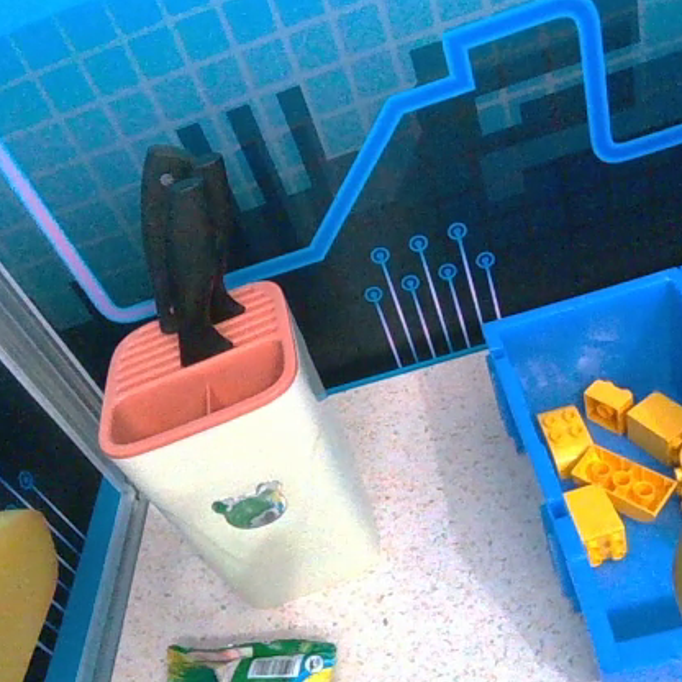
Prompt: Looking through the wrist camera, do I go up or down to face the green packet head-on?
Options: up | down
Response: down

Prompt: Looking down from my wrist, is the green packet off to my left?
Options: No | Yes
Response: Yes

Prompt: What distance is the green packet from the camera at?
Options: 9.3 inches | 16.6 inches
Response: 16.6 inches

